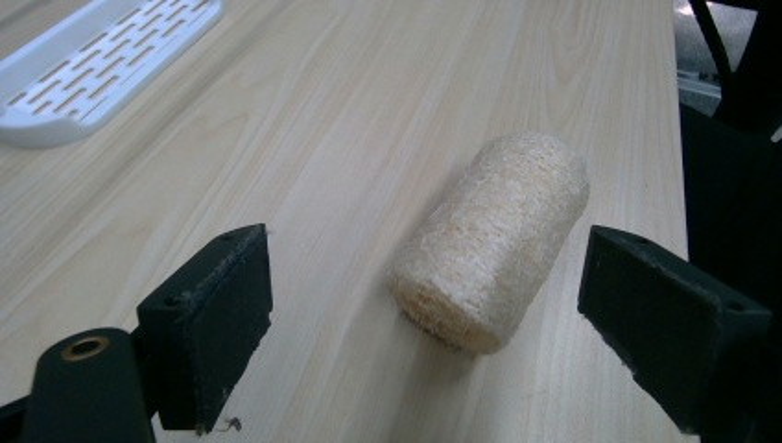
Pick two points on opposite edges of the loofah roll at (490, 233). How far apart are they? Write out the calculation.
Real span ≈ 4.5 cm
Opposite edges: (441, 204), (550, 269)
Apparent span = √((550 − 441)² + (269 − 204)²) = 127 px
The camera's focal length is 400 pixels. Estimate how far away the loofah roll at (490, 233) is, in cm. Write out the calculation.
Distance from the camera = focal length × real span / apparent span = 400 × 4.5 / 127 = 14.2 cm
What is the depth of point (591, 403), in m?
0.150
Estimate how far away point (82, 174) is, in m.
0.199
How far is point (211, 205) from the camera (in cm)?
19.1
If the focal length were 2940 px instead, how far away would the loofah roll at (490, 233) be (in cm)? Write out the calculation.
Distance from the camera = focal length × real span / apparent span = 2940 × 4.5 / 127 = 104.2 cm
